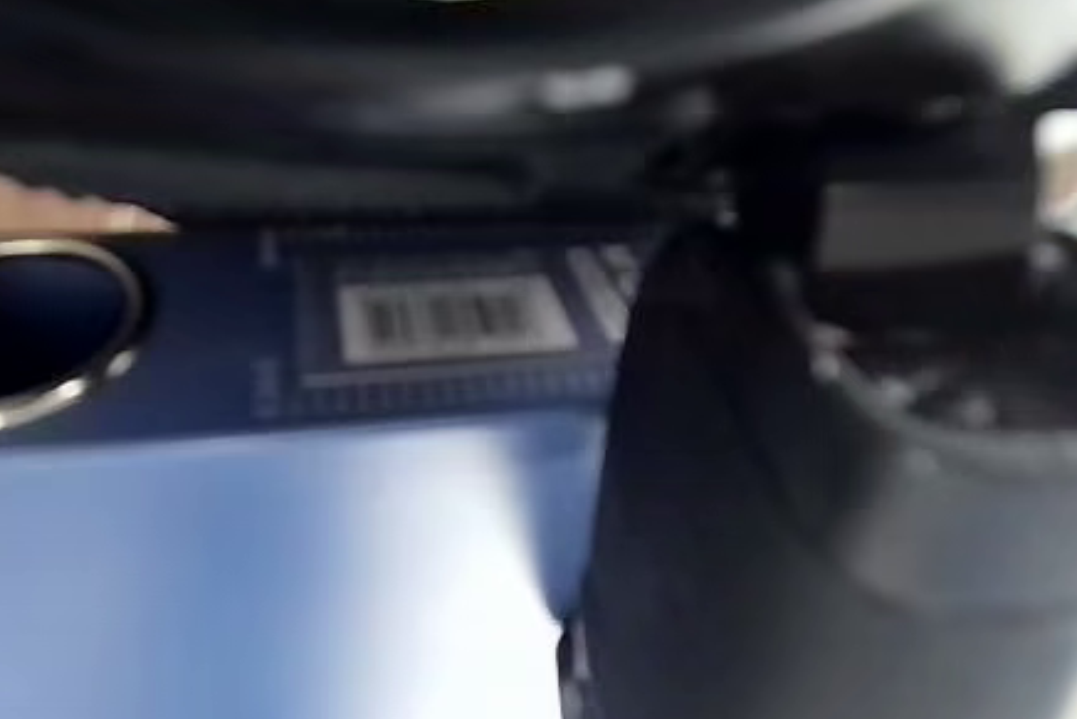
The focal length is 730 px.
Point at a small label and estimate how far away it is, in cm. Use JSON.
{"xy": [502, 312], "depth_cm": 6.0}
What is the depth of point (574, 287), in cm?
6.2
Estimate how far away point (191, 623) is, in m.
0.061
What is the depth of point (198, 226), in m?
0.061
